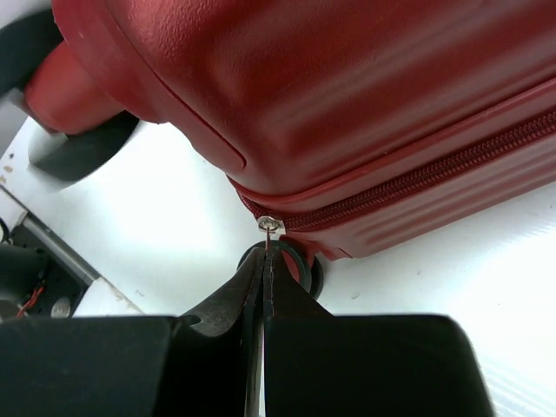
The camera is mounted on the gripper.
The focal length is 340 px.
Query: How far does the camera sit from pixel (11, 216)?
A: 50 cm
B: 83 cm
Result: A: 50 cm
Query: Need depth of the zip seen at (434, 175) from the camera.
A: 7 cm
B: 15 cm
Result: B: 15 cm
Query: From pixel (11, 216), how far is the zip seen at (434, 175)?
A: 59 cm
B: 40 cm
Result: A: 59 cm
Query: how far is it pixel (110, 199) to pixel (466, 281)
A: 23 cm
B: 39 cm
C: 14 cm
Result: B: 39 cm
